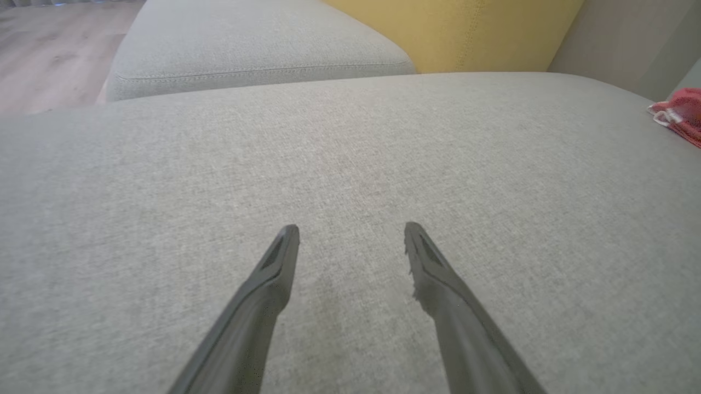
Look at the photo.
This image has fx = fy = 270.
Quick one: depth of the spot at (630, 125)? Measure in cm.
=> It's 27 cm away.
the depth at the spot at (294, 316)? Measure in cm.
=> Depth: 10 cm.
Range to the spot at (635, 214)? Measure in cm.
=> Depth: 16 cm.
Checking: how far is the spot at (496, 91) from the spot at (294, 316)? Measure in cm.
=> About 32 cm, straight-line.
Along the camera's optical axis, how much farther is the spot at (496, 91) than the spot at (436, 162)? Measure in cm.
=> About 12 cm.
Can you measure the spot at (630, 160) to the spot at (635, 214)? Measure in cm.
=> About 8 cm.
